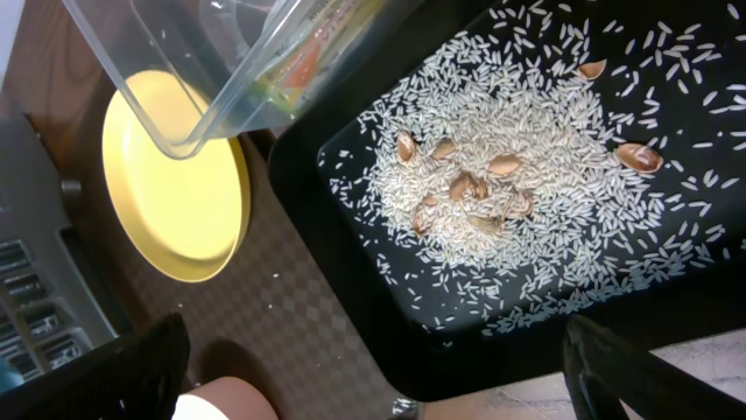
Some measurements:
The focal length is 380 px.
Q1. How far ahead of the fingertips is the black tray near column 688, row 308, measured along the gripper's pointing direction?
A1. Estimated 69 mm.

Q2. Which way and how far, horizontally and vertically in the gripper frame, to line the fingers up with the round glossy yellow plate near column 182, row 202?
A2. The sideways and vertical offset from the gripper's axis to the round glossy yellow plate near column 182, row 202 is 177 mm left and 70 mm down.

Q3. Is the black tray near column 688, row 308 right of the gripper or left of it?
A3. Pretty sure it's right.

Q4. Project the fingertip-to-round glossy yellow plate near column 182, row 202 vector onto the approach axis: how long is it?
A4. I'd say 250 mm.

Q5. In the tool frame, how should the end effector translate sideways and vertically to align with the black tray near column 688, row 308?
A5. In the gripper's own frame, pointing the fingers straight at the black tray near column 688, row 308 calls for a shift of 149 mm right and 44 mm down.

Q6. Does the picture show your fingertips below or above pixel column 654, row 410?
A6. The fingertips appear above pixel column 654, row 410 in the picture.

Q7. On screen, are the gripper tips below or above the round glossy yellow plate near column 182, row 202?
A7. In the photo, the gripper tips are below the round glossy yellow plate near column 182, row 202.

